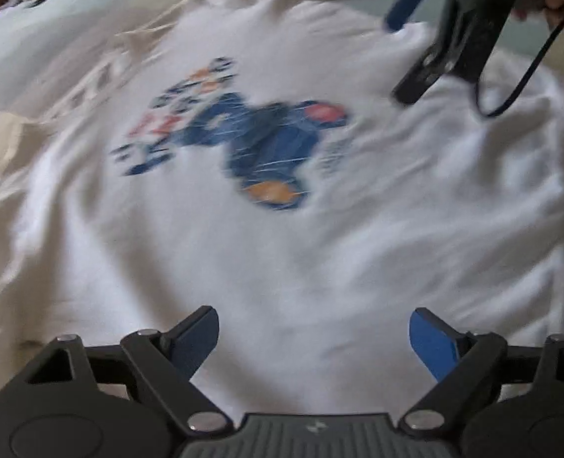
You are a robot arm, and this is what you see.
### Which is the more distant of the surface at (148,20) and the surface at (72,351)?
[a] the surface at (72,351)
[b] the surface at (148,20)
b

### Hey, which is nearer the camera, the surface at (540,108) or the surface at (541,27)?
[a] the surface at (541,27)
[b] the surface at (540,108)
b

### Check which of the surface at (517,432) and the surface at (257,89) is farther from the camera.
[a] the surface at (517,432)
[b] the surface at (257,89)
b

